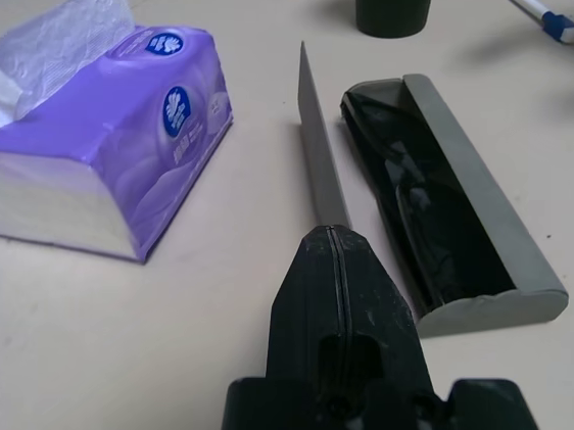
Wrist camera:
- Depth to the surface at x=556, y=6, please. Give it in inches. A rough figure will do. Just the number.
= 14
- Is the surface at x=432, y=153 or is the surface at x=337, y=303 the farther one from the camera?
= surface at x=432, y=153
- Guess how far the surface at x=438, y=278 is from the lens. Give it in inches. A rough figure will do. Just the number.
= 6
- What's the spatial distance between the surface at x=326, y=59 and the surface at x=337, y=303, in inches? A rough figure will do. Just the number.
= 11
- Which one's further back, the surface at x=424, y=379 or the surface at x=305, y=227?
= surface at x=305, y=227
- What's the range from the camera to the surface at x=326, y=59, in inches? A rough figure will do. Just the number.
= 12
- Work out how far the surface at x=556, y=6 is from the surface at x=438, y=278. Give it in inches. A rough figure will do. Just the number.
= 13
